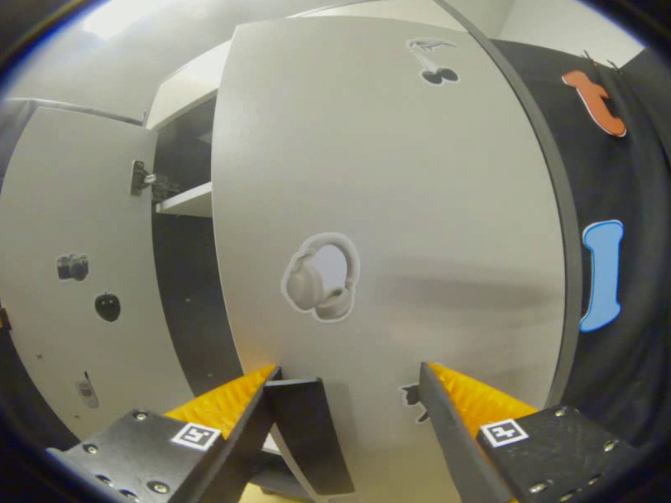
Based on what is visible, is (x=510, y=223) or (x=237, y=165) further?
(x=237, y=165)

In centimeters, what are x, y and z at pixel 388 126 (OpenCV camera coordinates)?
(3.0, -8.4, 13.9)

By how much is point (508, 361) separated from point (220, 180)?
0.716 feet

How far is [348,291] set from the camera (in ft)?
0.459

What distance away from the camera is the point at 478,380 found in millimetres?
126

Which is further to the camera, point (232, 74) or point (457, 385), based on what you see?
point (232, 74)

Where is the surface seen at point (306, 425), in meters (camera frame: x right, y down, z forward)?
(-0.018, 0.110, 0.119)

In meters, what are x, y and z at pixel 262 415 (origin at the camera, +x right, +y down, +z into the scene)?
(-0.036, 0.088, 0.101)

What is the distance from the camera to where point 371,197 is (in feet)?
0.457

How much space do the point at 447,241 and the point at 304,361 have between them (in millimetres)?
111

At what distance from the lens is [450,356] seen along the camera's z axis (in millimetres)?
130

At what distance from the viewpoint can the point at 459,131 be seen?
0.133m

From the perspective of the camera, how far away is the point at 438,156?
0.135 meters

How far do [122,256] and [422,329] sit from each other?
351 mm

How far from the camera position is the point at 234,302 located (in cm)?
14.7

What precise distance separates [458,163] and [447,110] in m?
0.043

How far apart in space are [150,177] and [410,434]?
1.446 ft

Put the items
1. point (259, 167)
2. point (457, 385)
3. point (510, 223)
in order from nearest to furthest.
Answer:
point (457, 385), point (510, 223), point (259, 167)

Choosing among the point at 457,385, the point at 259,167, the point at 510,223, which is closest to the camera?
the point at 457,385

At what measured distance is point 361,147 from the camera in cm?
14.1

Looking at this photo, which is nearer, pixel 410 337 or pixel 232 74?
pixel 410 337

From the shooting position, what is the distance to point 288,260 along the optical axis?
0.474 feet

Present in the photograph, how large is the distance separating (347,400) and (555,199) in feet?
0.637
